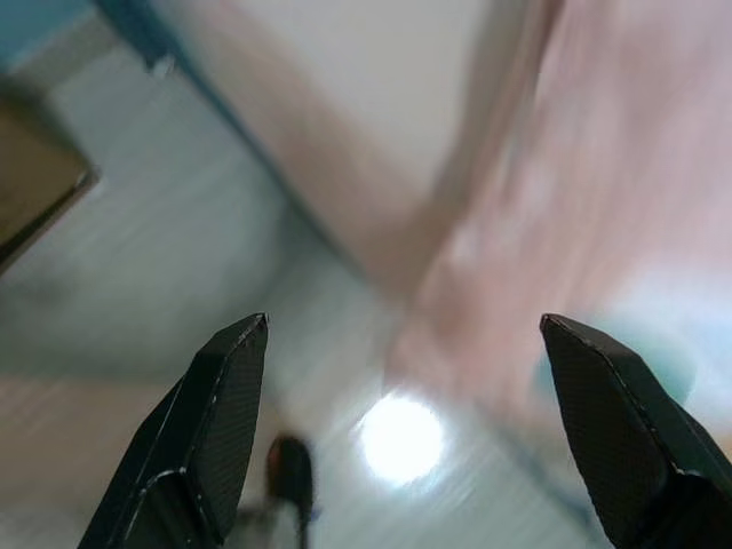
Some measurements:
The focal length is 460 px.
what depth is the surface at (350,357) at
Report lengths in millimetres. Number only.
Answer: 667
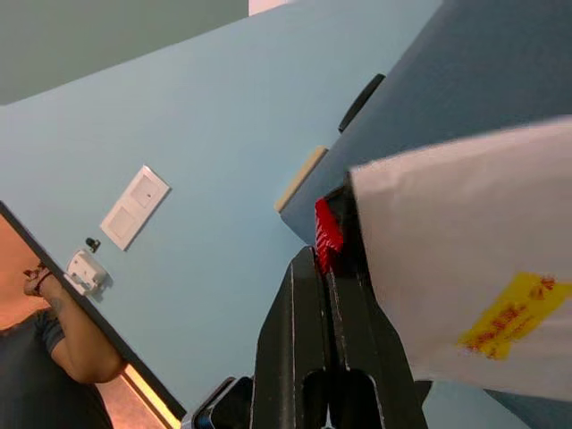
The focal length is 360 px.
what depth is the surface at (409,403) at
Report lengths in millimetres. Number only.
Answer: 63
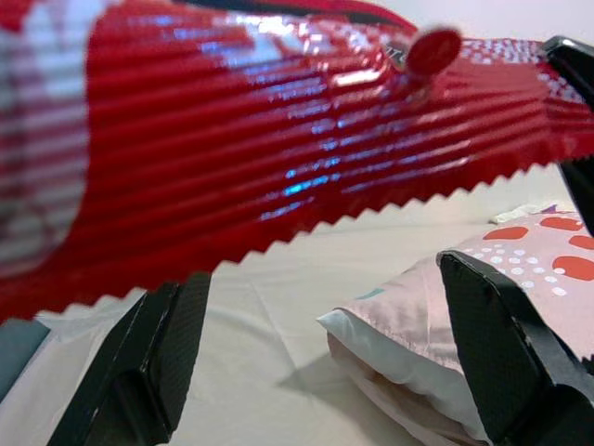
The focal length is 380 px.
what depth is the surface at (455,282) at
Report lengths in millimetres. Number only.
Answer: 103
